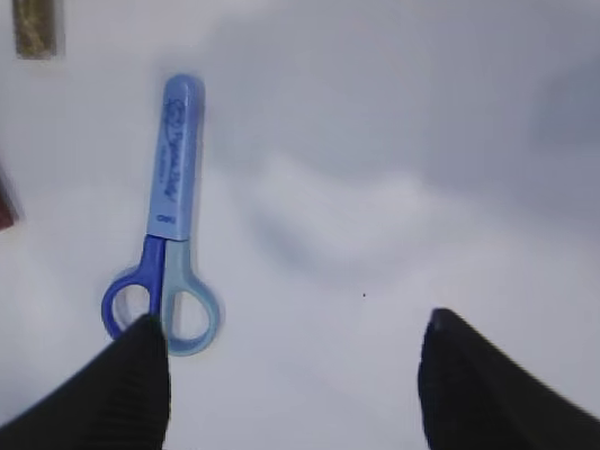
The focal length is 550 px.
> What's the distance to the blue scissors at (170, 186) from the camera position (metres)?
Depth: 0.23 metres.
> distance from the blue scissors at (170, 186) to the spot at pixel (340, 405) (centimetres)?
About 12 centimetres.
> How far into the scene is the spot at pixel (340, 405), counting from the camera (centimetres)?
Roughly 24 centimetres from the viewpoint.
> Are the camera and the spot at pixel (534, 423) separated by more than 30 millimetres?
Yes.
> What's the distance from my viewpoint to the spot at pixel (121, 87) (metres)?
Depth: 0.24 metres.
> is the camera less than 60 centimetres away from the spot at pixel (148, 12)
Yes.
